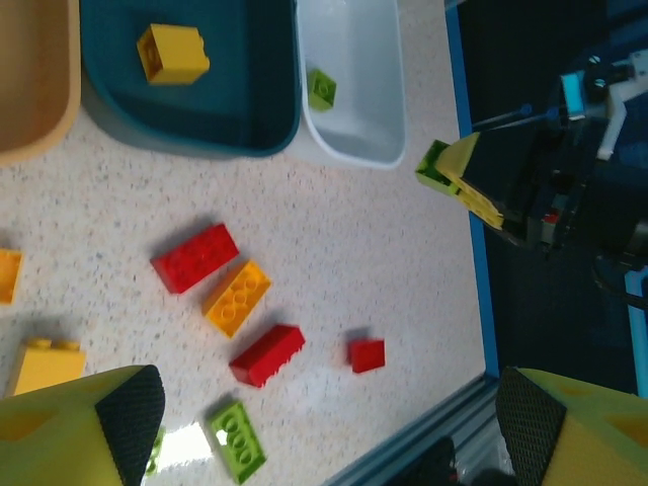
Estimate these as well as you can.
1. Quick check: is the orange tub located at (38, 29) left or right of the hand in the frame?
left
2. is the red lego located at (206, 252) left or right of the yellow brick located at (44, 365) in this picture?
right
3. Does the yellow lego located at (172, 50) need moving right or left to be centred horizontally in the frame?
right
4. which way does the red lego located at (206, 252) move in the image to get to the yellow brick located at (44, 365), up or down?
down
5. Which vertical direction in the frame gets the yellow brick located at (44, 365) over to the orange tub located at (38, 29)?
up
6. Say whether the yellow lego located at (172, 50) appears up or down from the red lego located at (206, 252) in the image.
up
